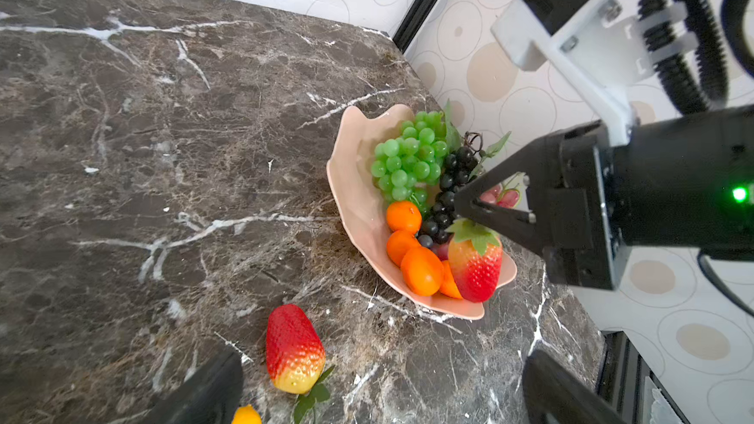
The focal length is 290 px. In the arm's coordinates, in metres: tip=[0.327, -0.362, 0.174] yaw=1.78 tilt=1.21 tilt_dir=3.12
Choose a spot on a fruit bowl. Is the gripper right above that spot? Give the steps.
Fruit bowl: pixel (360, 202)
Going straight down, the gripper lands at: (260, 416)
Gap right in the image ≈ 0.060 m
Gap up in the image ≈ 0.189 m
Image right, in the arm's axes = (cos(yaw), sin(yaw)) = (cos(1.78), sin(1.78)) = (-0.208, 0.978)
Image up, in the arm's axes = (-sin(yaw), cos(yaw)) = (-0.978, -0.208)
Move = gap right × image right + gap up × image up = 0.060 × (-0.208, 0.978) + 0.189 × (-0.978, -0.208) = (-0.197, 0.019) m
Goal = tip + move = (0.327, -0.362) + (-0.197, 0.019) = (0.130, -0.343) m
Distance to move = √((-0.197)² + 0.019²) = 0.198 m
Lined up (within 0.02 m)? 0.198 ≥ 0.02, so no
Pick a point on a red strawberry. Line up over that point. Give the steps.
Red strawberry: pixel (295, 356)
Going straight down, the gripper lands at: (260, 416)
Gap right in the image ≈ 0.008 m
Gap up in the image ≈ 0.030 m
Image right, in the arm's axes = (cos(yaw), sin(yaw)) = (cos(1.78), sin(1.78)) = (-0.208, 0.978)
Image up, in the arm's axes = (-sin(yaw), cos(yaw)) = (-0.978, -0.208)
Move = gap right × image right + gap up × image up = 0.008 × (-0.208, 0.978) + 0.030 × (-0.978, -0.208) = (-0.031, 0.002) m
Goal = tip + move = (0.327, -0.362) + (-0.031, 0.002) = (0.296, -0.360) m
Distance to move = √((-0.031)² + 0.002²) = 0.031 m
Lined up to begin with (within 0.02 m)? 0.031 ≥ 0.02, so no
